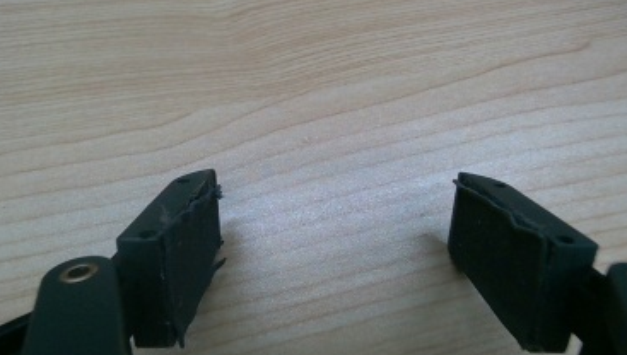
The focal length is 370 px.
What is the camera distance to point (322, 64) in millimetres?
141

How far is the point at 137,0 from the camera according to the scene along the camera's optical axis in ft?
0.512

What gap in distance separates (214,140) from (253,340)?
0.063 m

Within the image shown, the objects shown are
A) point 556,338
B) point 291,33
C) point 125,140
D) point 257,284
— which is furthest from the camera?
point 291,33

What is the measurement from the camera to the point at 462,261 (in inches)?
3.82

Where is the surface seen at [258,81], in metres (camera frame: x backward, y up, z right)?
(-0.136, 0.036, -0.020)

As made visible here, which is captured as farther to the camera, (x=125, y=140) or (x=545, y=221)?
(x=125, y=140)

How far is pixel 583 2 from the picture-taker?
0.533 ft

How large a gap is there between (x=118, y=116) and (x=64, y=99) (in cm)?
2.3

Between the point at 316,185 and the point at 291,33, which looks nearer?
the point at 316,185

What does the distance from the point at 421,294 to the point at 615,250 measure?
0.059 m

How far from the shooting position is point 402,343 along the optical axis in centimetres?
9.4

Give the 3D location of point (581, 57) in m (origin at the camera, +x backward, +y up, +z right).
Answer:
(-0.146, 0.047, 0.104)

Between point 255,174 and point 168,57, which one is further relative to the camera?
point 168,57

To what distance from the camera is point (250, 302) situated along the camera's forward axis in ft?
0.320

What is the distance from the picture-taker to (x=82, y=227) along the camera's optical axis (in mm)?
106

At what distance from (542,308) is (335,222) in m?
0.056

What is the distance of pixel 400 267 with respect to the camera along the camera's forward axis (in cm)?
10.4

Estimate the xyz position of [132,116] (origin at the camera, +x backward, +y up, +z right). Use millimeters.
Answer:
(-126, 21, -63)

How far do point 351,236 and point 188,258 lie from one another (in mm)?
50

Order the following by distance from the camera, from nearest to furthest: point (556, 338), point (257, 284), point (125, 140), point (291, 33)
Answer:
point (556, 338) → point (257, 284) → point (125, 140) → point (291, 33)

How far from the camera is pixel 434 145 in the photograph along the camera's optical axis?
0.124m

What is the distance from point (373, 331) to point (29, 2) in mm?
189
